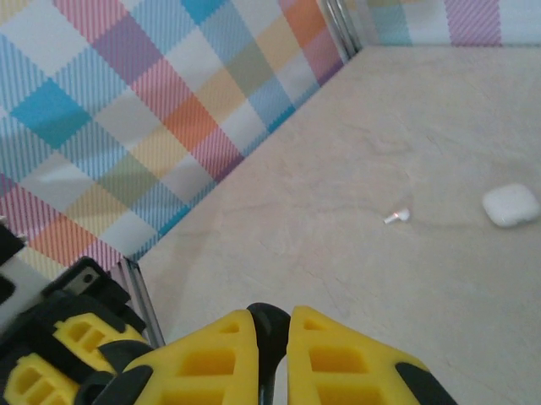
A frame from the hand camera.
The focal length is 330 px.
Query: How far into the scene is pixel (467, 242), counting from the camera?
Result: About 360 millimetres from the camera.
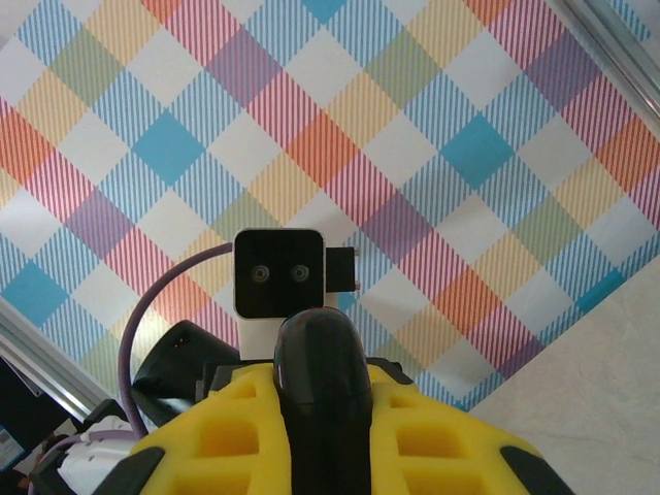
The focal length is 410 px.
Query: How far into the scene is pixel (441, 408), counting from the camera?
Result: About 73 millimetres from the camera.
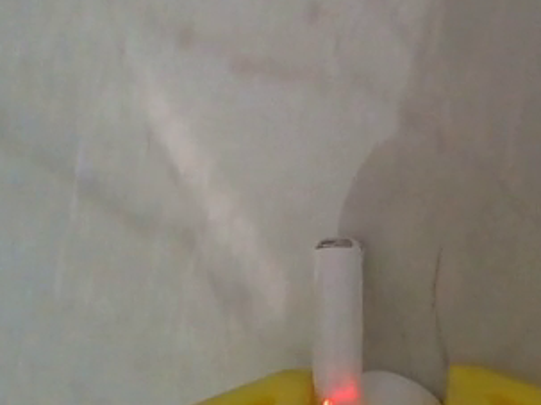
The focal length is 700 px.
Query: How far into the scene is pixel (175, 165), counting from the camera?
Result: About 99 millimetres from the camera.
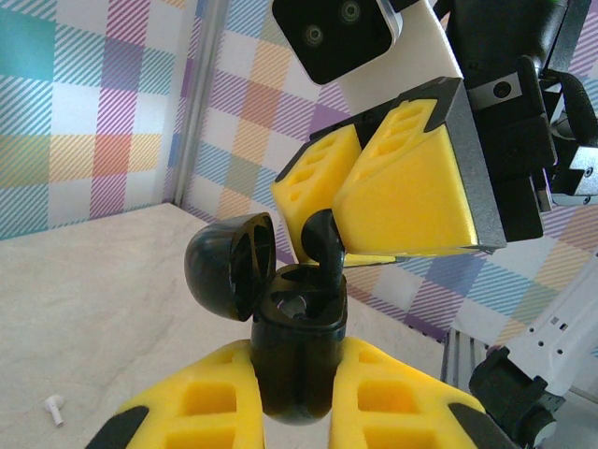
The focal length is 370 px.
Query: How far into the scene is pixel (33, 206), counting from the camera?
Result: About 641 millimetres from the camera.
